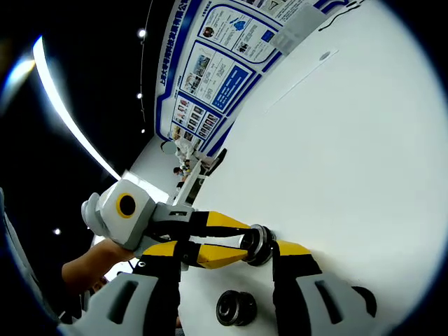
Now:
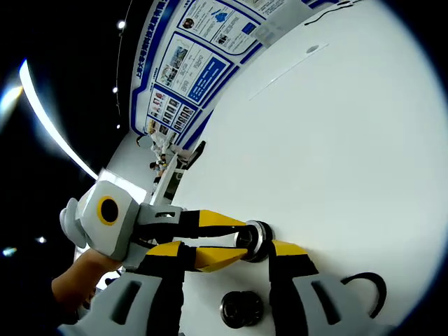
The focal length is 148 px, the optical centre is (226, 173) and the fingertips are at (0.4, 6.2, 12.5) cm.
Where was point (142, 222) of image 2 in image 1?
[157, 218]
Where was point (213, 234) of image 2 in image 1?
[220, 234]
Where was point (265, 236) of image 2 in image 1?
[266, 239]
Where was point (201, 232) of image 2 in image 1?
[209, 231]
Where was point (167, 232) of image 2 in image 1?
[178, 229]
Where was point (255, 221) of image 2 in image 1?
[259, 225]
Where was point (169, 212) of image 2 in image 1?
[182, 211]
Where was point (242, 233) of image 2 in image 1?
[246, 235]
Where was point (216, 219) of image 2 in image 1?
[223, 220]
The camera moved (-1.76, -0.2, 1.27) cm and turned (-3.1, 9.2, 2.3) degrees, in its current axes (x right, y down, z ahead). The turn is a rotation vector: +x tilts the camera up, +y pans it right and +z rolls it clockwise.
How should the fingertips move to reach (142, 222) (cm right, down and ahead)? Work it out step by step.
Same point in image 1: (157, 218)
Lens distortion: too large to triangulate
Depth ≈ 13.7 cm
Right of the camera ≈ -9.2 cm
Down from the camera ≈ 5.3 cm
From the fingertips = (right, down, depth) − fingertips = (-9.2, 5.3, 13.7) − (0.4, 6.2, 12.5) = (-9.6, -0.9, 1.2) cm
Between the fingers? no
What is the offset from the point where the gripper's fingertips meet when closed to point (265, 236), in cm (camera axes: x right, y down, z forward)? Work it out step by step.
Same point in image 1: (266, 239)
Lens distortion: small
Corrected for the turn = (266, 239) rotated by (3.1, -9.2, -2.3) degrees = (243, 227)
Disparity in x = 243 − 265 = -22 px
Pixels from centre = 243 − 226 = 17 px
Depth = (focal length × move right − pixels from centre × move ahead) / disparity = (148 × (-1.76) − 17 × 1.27) / (-22) = (-260.48 − 21.59) / (-22) = -282.07 / (-22) = 12.8 cm
Right of the camera ≈ 3.7 cm
Down from the camera ≈ 6.0 cm
From the fingertips = (right, down, depth) − fingertips = (3.7, 6.0, 12.8) − (0.4, 6.2, 12.5) = (3.3, -0.2, 0.3) cm
Between the fingers? maybe
